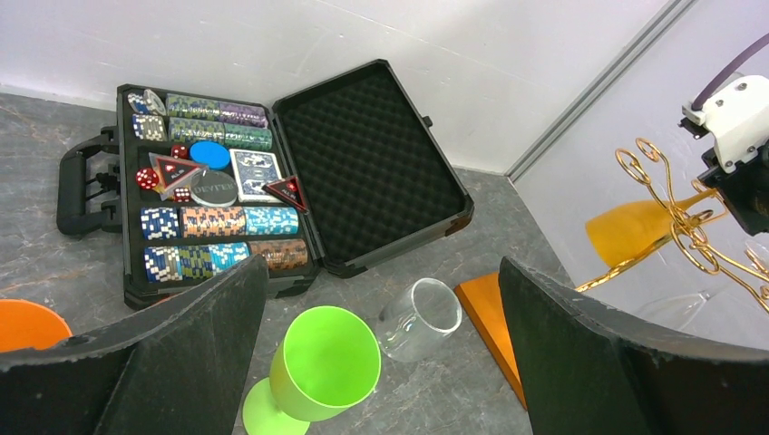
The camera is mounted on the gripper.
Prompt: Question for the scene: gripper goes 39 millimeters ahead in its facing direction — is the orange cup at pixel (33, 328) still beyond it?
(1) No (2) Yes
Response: 1

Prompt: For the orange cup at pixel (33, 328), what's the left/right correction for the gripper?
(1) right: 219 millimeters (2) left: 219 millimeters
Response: 2

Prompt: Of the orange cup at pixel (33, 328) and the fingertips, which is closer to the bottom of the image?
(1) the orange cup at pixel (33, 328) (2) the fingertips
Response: 1

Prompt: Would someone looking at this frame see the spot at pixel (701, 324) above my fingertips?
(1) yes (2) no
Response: 2

